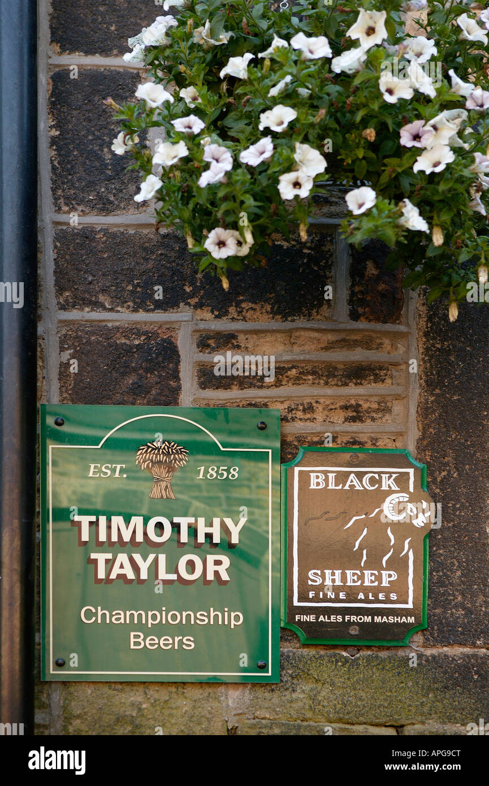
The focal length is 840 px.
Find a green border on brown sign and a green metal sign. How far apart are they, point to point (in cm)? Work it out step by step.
Green border on brown sign: pixel (285, 551), depth ≈ 147.0 cm
Green metal sign: pixel (161, 544), depth ≈ 146.5 cm
Difference in the image plane ≈ 21.7 cm
Depth difference = 147.0 - 146.5 = 0.5 cm
Distance = √(difference in the image plane² + depth difference²) = √(21.7² + 0.5²) = 21.7 cm
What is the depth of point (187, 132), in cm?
117.6
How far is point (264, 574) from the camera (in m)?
1.467
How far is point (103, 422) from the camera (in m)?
1.477
